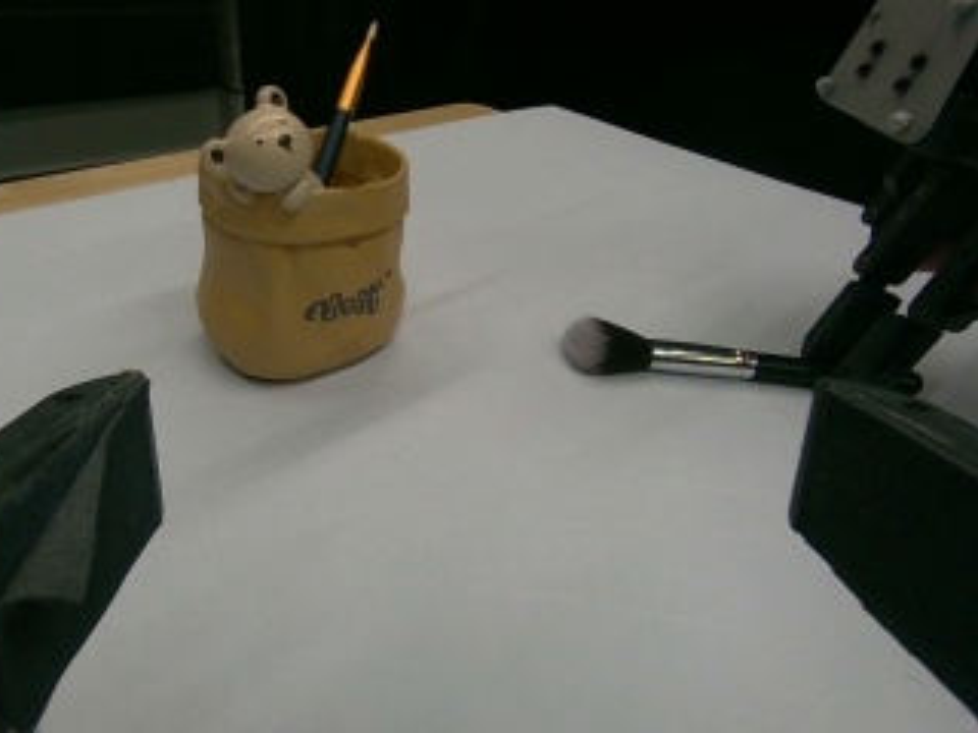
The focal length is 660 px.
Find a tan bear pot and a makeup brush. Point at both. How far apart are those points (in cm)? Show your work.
Tan bear pot: at (301, 291), depth ≈ 23.7 cm
Makeup brush: at (606, 349), depth ≈ 27.8 cm
Offset in the image plane ≈ 12.3 cm
Depth offset = 27.8 - 23.7 = 4.1 cm
Straight-line distance = √(offset in the image plane² + depth offset²) = √(12.3² + 4.1²) = 13.0 cm
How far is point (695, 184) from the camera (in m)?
0.493
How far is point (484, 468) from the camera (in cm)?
23.3
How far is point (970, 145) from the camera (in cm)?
22.2
